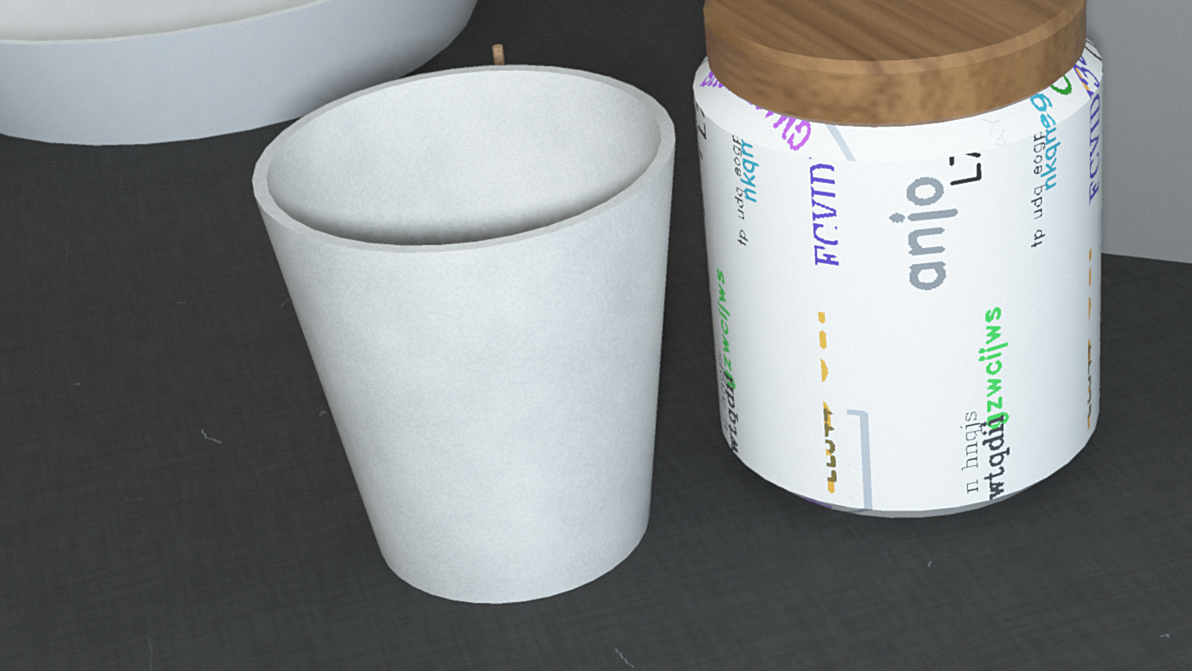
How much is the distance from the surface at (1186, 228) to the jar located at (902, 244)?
6.1in

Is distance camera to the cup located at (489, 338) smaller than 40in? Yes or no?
Yes

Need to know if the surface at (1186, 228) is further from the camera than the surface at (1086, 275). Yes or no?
Yes

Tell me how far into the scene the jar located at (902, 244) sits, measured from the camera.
19.6in

